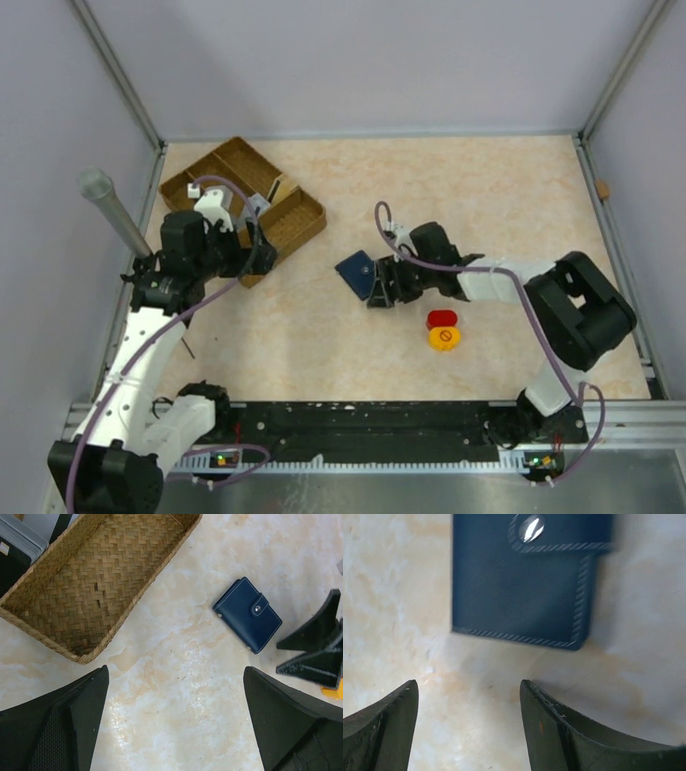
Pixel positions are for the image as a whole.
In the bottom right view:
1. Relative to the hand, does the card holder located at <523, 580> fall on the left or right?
right
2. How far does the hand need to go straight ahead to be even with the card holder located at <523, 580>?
24 mm
